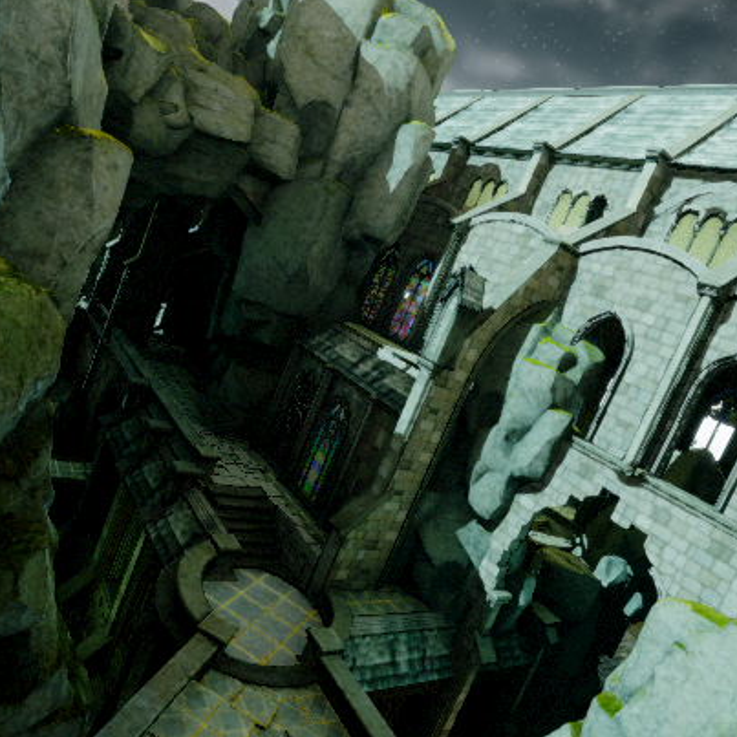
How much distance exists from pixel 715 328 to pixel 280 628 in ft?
55.2

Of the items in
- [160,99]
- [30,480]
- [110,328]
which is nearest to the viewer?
[30,480]

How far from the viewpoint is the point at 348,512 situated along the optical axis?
832 inches

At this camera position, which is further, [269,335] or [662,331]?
[269,335]

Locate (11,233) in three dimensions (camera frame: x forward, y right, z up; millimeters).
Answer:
(11806, -7300, 2793)

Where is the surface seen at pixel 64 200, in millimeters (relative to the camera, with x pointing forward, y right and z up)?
(11923, -6288, 3507)

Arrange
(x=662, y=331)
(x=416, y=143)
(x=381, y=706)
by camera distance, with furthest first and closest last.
(x=416, y=143)
(x=381, y=706)
(x=662, y=331)

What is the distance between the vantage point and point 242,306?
27923 millimetres

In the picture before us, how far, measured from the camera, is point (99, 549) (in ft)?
88.9

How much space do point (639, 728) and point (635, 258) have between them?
1455cm

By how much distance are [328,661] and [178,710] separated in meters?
4.60

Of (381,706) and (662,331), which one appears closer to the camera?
(662,331)

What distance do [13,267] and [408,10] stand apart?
23.8 m

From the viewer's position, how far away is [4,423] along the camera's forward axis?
9165mm

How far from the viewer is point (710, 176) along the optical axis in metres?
22.7

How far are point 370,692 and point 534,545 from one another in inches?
567

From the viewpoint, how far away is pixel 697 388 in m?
18.2

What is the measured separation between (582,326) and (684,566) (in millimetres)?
8493

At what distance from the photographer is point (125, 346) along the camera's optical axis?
34.5 m

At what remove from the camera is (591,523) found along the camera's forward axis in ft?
110

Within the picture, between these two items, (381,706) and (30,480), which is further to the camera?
(381,706)

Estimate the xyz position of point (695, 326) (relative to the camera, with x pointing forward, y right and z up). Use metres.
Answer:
(18.06, 10.07, 1.34)

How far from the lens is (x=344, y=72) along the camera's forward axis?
25614 mm
